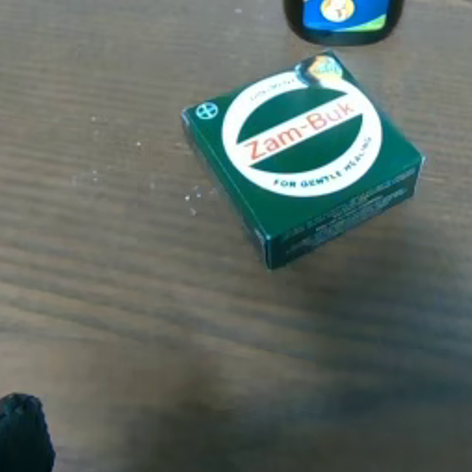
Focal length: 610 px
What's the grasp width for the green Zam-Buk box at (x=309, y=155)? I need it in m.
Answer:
0.062 meters, roughly.
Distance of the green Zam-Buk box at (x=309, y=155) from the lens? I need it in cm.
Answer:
About 21.0 centimeters from the camera.
